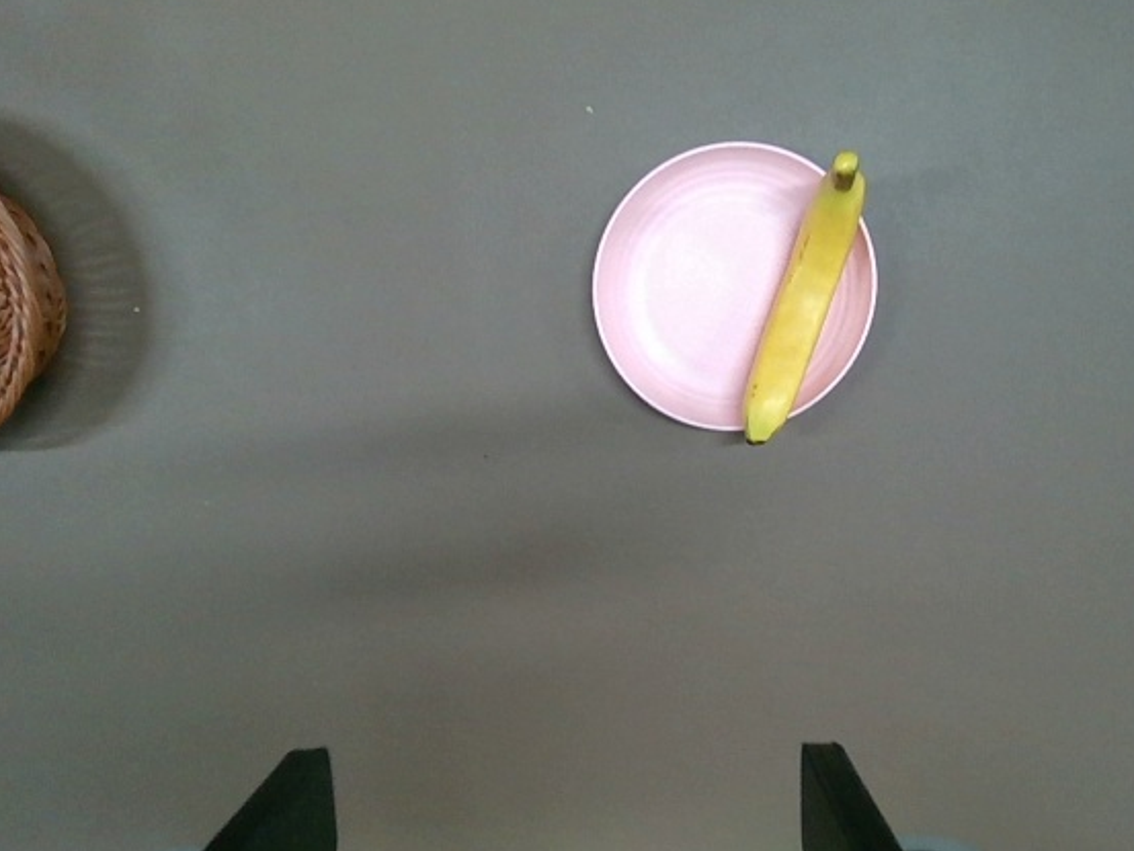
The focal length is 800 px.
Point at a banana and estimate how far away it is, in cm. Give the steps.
Position in the image: (831, 220)
Opposite edges: (750, 442), (856, 154)
Span in the image = √((856 − 750)² + (442 − 154)²) = 307 px
Physical span ≈ 19.6 cm
Distance from the camera = focal length × physical span / span in the image = 800 × 19.6 / 307 = 51.1 cm
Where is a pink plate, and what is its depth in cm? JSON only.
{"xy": [694, 249], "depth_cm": 56.6}
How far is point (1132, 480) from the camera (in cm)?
59.2
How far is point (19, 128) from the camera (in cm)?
57.5
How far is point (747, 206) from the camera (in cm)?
55.7
